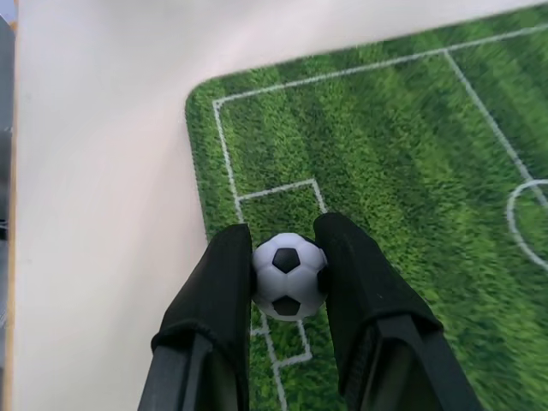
By my estimate, the spot at (x=426, y=235) is 12 cm from the camera.
By my estimate, the soccer ball near (x=289, y=275) is 8 cm from the camera.
By my estimate, the spot at (x=543, y=337) is 11 cm from the camera.
By my estimate, the spot at (x=452, y=203) is 13 cm from the camera.
By my estimate, the spot at (x=494, y=252) is 12 cm from the camera.
By my estimate, the spot at (x=449, y=199) is 13 cm from the camera.
